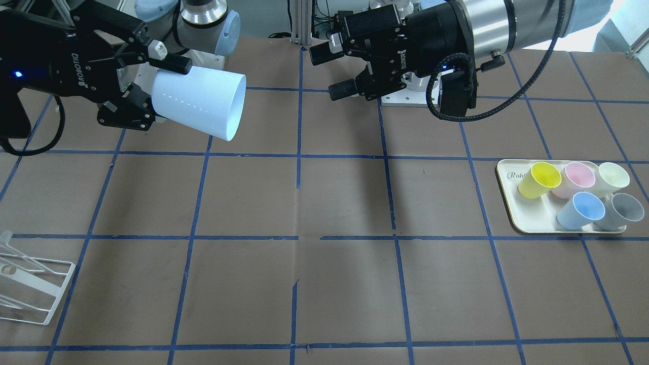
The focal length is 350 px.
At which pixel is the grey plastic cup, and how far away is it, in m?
(620, 210), 0.879 m
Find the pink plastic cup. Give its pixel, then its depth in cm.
(576, 177), 91.8 cm
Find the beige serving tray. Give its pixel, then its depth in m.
(540, 214), 0.909 m
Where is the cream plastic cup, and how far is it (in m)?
(609, 178), 0.921 m
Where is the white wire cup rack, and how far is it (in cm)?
(30, 292), 75.1 cm
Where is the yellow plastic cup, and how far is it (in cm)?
(539, 179), 91.6 cm
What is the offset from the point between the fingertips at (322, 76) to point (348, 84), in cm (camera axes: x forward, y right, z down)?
3.7, 3.5, 0.0
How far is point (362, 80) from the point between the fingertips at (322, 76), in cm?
6.6
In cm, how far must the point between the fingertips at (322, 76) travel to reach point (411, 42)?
11.5
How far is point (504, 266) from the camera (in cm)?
83.6
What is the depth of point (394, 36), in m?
0.39
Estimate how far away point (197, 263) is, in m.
0.81
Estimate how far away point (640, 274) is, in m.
0.84
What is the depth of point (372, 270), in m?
0.82
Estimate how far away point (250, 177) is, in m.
0.93
